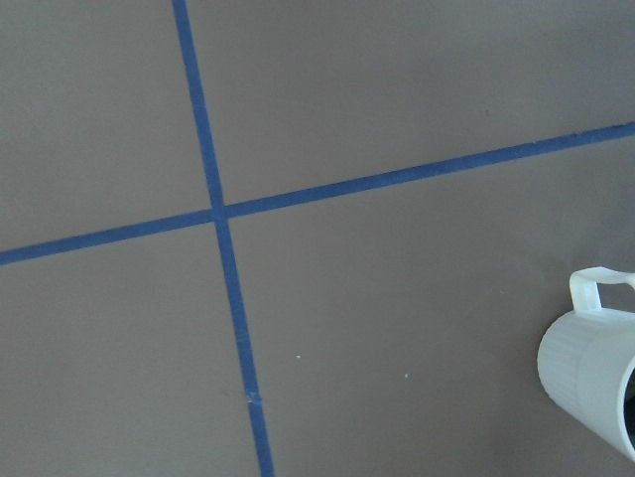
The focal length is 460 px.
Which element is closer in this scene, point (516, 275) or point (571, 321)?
point (571, 321)

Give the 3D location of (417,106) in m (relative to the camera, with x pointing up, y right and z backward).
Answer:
(0.099, 0.073, -0.340)

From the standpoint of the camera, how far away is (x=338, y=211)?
13.33 inches

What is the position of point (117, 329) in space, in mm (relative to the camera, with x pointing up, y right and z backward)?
(-64, -146, -337)

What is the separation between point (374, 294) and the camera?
33.7cm

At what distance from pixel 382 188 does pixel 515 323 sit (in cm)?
13.8

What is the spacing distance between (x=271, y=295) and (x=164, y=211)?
10.0cm

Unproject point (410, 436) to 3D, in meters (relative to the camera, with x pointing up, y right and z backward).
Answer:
(-0.142, 0.067, -0.335)

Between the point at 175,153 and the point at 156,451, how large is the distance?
0.22m

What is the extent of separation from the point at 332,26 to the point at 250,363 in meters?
0.25

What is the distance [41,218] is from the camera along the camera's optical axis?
33.8 cm

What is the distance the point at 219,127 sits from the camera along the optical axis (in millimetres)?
340

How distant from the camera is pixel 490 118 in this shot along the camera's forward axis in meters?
0.34

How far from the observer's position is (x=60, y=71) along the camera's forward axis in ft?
1.11

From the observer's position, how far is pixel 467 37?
341mm

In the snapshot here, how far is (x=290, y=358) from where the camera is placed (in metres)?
0.34

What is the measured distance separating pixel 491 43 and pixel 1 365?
0.43 metres

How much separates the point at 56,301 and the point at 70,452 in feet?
0.36

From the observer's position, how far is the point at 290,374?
0.34m

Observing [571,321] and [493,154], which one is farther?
[493,154]
